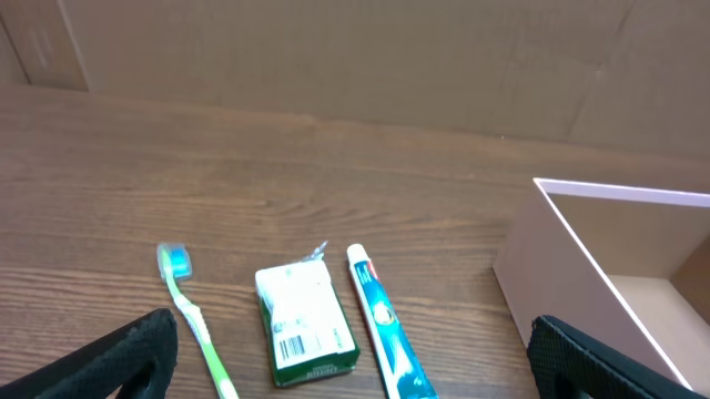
Operator: If the image is rotated 180 degrees, which side of the green packet at pixel (314, 350) does the green toothbrush at pixel (173, 258) end up on: right or left?
Robot: right
Operator: Splitting the image down the middle, would the right piece hold less or more of the green toothbrush at pixel (173, 258) than the left piece?
Robot: less
Operator: If you cropped rows off the bottom of the photo one at a time, which of the toothpaste tube at pixel (397, 360) or the green toothbrush at pixel (173, 258) would disappear first?
Robot: the toothpaste tube
